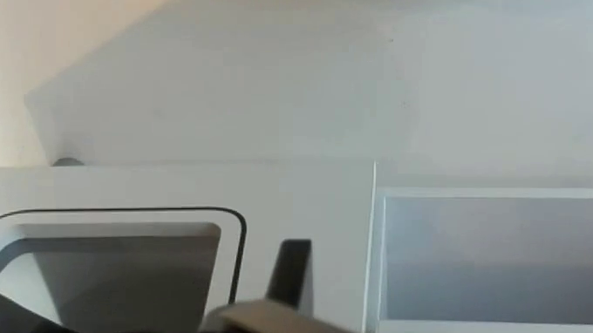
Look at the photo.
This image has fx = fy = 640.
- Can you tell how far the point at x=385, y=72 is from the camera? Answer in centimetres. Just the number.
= 38.8
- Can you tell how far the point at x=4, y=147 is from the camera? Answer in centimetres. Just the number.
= 47.1
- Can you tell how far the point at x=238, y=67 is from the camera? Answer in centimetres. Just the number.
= 40.3
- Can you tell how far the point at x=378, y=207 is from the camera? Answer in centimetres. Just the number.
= 34.6
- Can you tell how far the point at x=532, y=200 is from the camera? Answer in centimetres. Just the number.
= 33.7
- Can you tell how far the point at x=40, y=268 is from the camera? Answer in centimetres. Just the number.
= 36.0
